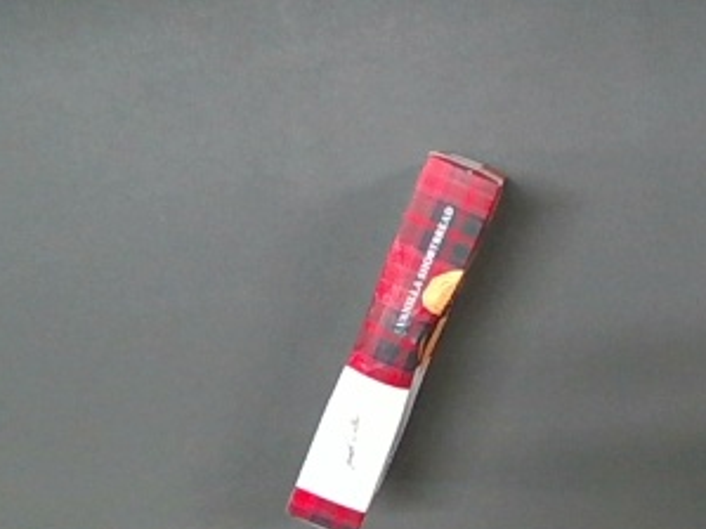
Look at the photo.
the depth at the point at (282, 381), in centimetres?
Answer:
Estimated at 57.8 cm.
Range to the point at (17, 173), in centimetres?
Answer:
58.7 cm or so.
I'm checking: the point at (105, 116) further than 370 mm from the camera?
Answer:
yep
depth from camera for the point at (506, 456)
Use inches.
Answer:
22.0 in or so.
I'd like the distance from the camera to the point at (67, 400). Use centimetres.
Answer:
60.1 cm from the camera.
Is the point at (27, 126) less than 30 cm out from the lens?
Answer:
nope
